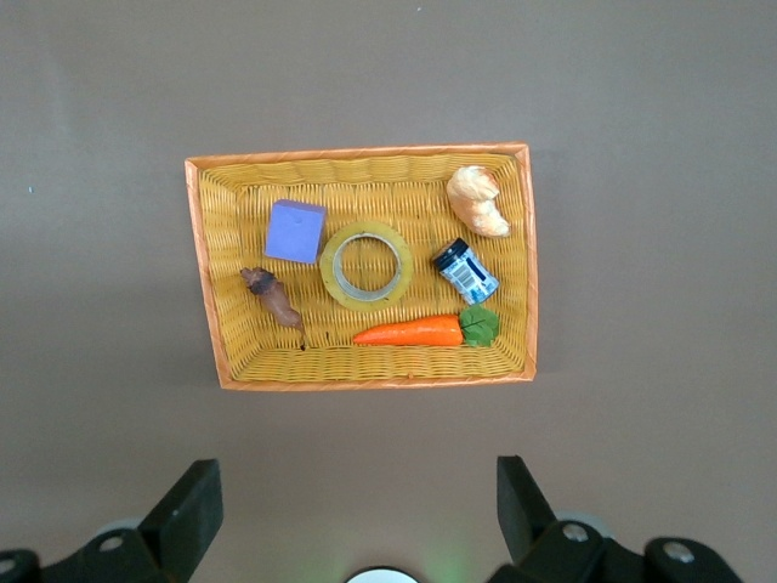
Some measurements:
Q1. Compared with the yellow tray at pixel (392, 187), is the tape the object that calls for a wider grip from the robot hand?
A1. No

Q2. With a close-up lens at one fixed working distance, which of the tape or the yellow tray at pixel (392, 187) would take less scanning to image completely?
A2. The tape

